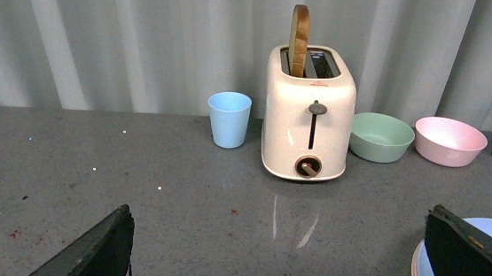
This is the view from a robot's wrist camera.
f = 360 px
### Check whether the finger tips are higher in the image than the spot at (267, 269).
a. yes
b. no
a.

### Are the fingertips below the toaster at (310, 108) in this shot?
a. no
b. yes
b.

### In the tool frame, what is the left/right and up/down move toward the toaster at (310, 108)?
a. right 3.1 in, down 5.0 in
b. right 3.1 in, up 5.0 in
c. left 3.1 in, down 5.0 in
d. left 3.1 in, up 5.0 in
a.

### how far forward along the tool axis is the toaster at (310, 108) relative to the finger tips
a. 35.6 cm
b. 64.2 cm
a.

